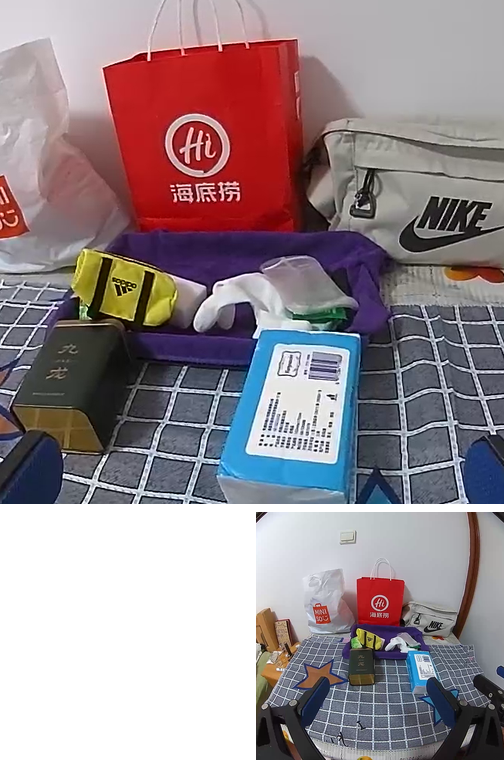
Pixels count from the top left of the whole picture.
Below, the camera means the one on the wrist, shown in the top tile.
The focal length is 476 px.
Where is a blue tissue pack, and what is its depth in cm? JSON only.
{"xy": [294, 423], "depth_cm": 33.7}
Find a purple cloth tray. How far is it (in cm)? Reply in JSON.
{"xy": [179, 350], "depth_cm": 46.3}
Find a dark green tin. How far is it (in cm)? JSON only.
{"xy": [74, 385], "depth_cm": 37.6}
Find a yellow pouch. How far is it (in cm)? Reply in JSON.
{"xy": [125, 290], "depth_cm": 47.2}
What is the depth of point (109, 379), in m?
0.41
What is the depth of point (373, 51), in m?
0.58
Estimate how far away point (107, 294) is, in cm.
46.1
